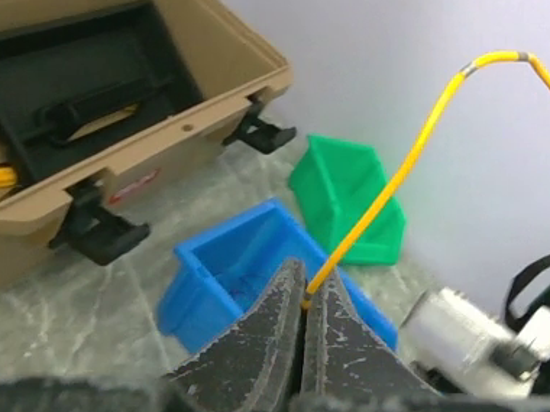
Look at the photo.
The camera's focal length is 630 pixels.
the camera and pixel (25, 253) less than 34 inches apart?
Yes

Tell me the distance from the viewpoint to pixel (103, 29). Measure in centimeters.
About 78.8 centimeters

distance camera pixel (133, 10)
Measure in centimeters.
About 80.4 centimeters

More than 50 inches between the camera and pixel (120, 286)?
No

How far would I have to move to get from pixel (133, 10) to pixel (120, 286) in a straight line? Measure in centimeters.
About 35.4 centimeters

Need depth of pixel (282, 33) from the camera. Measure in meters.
About 0.992 meters

